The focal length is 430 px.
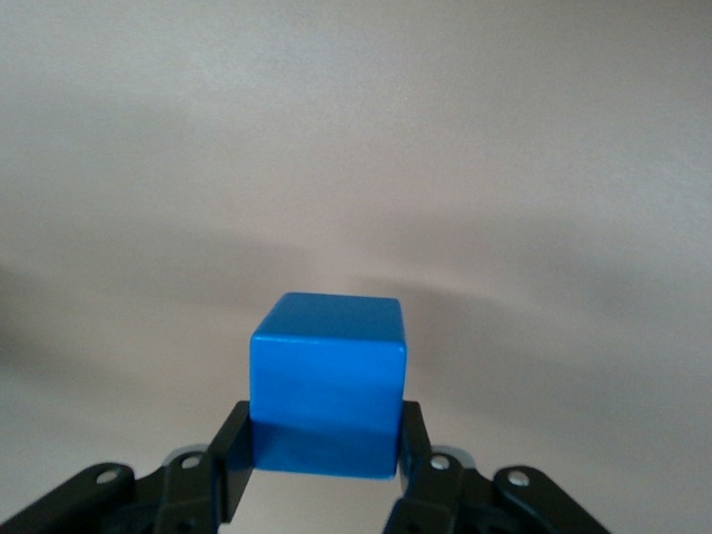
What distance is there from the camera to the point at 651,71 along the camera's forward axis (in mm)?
226

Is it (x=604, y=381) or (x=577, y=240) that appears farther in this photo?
(x=604, y=381)

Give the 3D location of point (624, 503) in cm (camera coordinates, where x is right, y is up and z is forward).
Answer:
(18.5, -16.3, 29.7)

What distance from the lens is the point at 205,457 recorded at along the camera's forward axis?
0.117 m

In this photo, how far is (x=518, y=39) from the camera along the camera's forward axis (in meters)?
0.228

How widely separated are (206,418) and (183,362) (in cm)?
4.7

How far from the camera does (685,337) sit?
26.2 centimetres

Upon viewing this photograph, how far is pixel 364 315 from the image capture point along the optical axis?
158 mm

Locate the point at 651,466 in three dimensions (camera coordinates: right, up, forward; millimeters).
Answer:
(197, -133, 287)

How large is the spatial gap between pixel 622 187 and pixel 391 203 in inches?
5.19

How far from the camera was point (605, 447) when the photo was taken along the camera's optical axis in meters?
0.287

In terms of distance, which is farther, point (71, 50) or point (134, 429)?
point (134, 429)

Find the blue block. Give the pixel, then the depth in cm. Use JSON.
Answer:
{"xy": [325, 383], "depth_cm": 13.6}

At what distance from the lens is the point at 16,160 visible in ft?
0.906

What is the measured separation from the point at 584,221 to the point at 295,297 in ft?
0.586

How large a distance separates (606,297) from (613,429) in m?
0.094

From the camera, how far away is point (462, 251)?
10.33 inches

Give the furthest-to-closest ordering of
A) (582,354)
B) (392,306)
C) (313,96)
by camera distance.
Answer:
1. (582,354)
2. (313,96)
3. (392,306)
